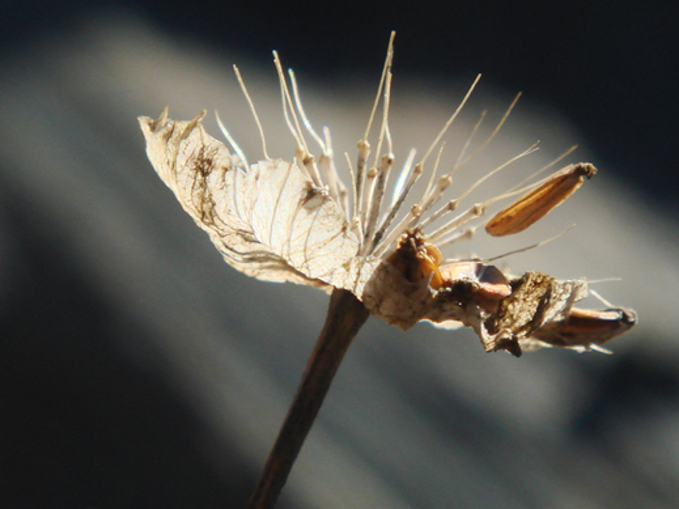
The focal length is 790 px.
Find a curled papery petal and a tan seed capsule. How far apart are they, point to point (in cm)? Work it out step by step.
Curled papery petal: at (257, 210), depth ~ 3.7 cm
Tan seed capsule: at (539, 200), depth ~ 4.0 cm
Difference across the image ~ 1.4 cm
Depth difference = 4.0 - 3.7 = 0.3 cm
Straight-line distance = sqrt(difference across the image**2 + depth difference**2) = sqrt(1.4**2 + 0.3**2) = 1.4 cm
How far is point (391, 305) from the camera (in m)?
0.036
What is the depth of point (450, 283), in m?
0.037
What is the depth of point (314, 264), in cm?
3.7
